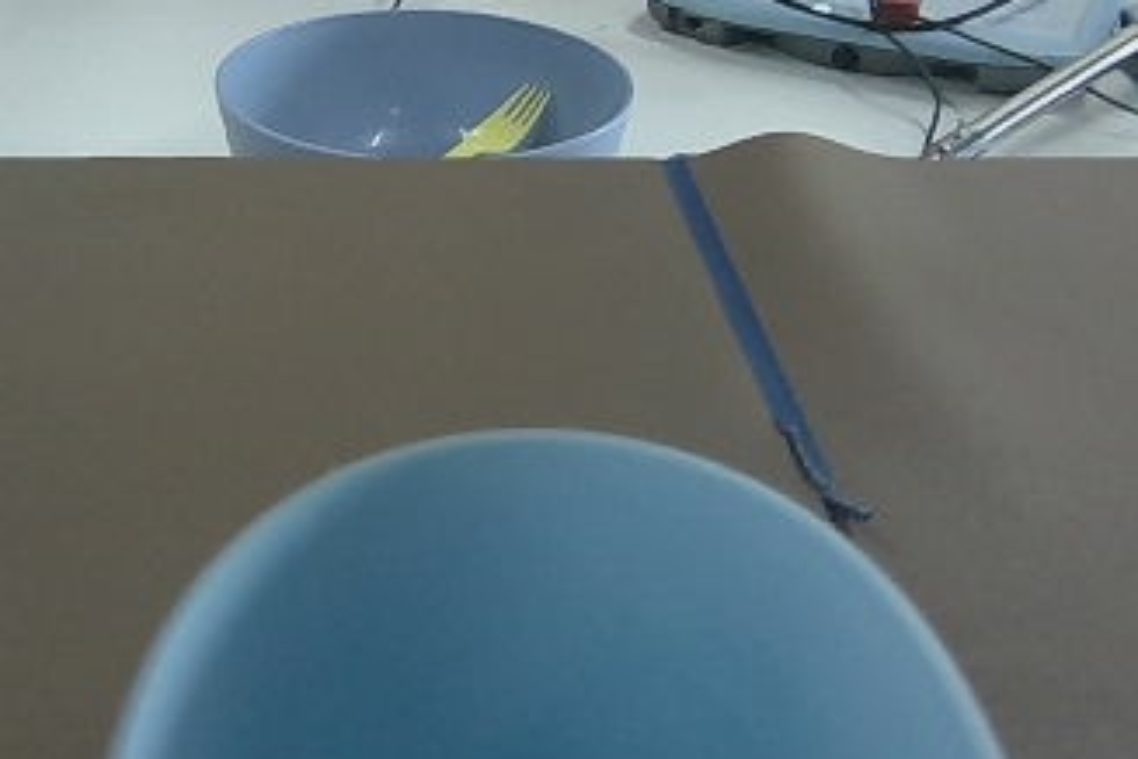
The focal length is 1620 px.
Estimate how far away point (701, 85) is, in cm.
101.5
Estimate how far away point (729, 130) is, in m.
0.947
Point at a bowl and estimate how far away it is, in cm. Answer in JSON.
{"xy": [367, 81], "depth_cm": 82.6}
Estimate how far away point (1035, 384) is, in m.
0.510
